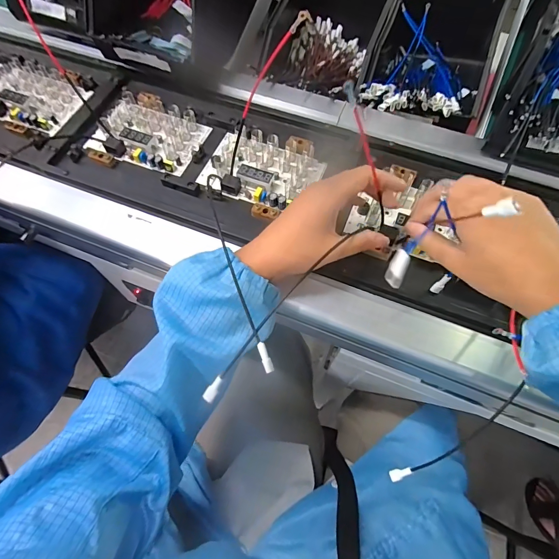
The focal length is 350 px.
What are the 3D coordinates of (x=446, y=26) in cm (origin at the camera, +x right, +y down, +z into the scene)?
(25.8, -39.1, 54.3)

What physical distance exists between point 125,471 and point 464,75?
72.4cm

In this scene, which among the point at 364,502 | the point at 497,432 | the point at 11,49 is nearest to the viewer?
the point at 364,502

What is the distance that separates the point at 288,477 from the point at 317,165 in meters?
0.391

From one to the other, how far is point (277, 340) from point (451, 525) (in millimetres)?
326

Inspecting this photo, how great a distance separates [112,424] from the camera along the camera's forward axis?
10.66 inches

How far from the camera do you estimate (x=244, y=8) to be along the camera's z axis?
517 mm

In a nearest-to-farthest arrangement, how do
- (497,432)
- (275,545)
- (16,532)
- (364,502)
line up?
(16,532), (275,545), (364,502), (497,432)

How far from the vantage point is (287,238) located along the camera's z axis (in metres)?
0.302

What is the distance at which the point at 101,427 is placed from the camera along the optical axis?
0.876 ft

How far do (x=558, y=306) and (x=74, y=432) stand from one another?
34.5 centimetres

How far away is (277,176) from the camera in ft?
1.358

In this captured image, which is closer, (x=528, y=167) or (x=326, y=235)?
(x=326, y=235)

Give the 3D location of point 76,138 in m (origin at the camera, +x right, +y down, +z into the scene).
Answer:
(-0.256, -0.178, 0.443)

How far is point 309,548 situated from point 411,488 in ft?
0.478

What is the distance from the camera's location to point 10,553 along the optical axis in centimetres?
20.4

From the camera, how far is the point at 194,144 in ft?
1.458

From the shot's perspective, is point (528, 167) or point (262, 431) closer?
point (528, 167)

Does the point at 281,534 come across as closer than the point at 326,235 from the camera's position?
No

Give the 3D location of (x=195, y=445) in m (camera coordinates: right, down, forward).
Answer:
(-0.116, 0.229, 0.483)

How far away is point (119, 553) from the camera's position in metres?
0.269

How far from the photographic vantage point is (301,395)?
0.585 m

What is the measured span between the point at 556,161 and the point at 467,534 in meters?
0.443
